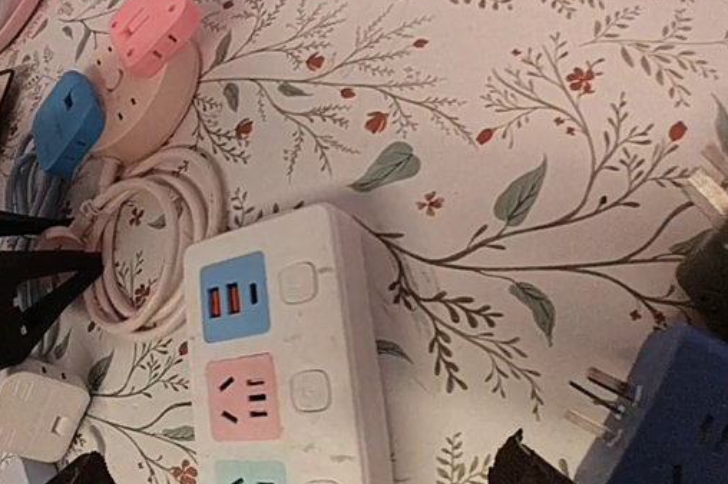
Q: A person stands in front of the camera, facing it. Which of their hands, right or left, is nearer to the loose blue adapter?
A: left
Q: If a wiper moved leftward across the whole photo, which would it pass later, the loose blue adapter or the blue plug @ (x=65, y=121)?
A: the blue plug
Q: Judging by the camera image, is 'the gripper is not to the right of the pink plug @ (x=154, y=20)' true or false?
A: false
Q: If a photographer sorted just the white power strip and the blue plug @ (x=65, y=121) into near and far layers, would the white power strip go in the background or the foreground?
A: the foreground
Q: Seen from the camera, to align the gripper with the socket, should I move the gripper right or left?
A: left
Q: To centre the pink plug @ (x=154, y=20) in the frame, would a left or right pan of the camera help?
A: left
